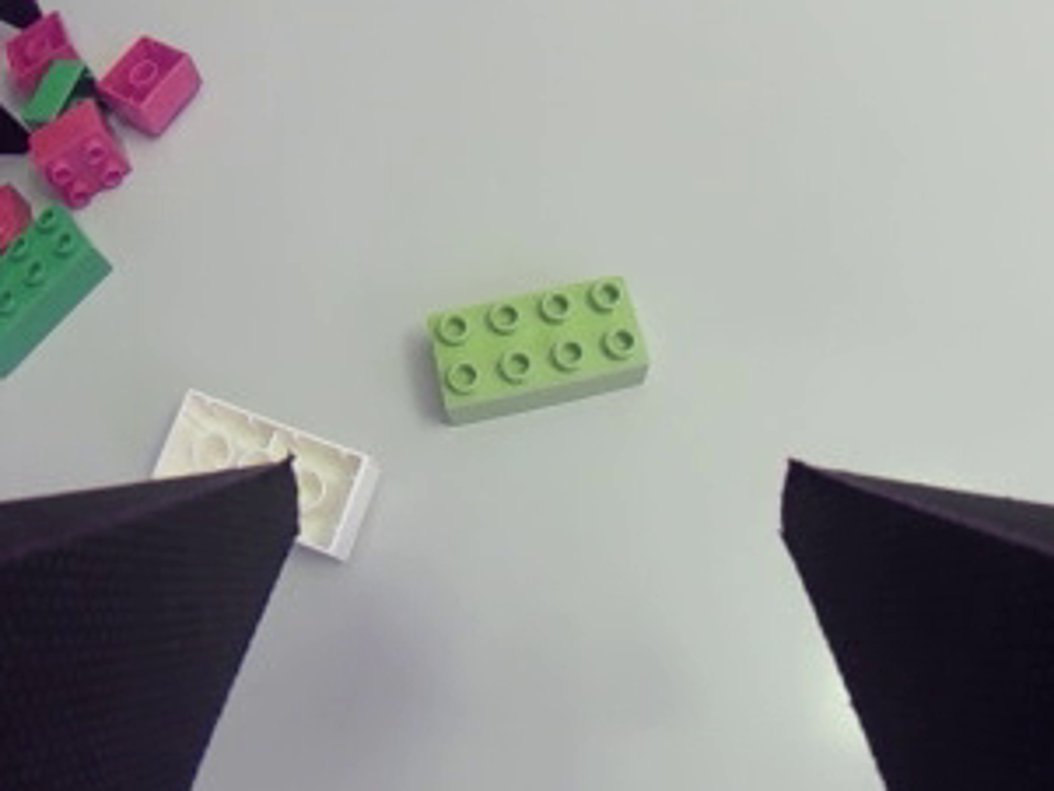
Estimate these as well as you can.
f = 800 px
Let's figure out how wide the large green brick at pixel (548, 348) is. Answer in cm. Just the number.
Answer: 3.4
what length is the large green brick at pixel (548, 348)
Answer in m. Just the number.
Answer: 0.060
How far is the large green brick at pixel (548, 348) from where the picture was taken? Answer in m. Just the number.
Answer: 0.238
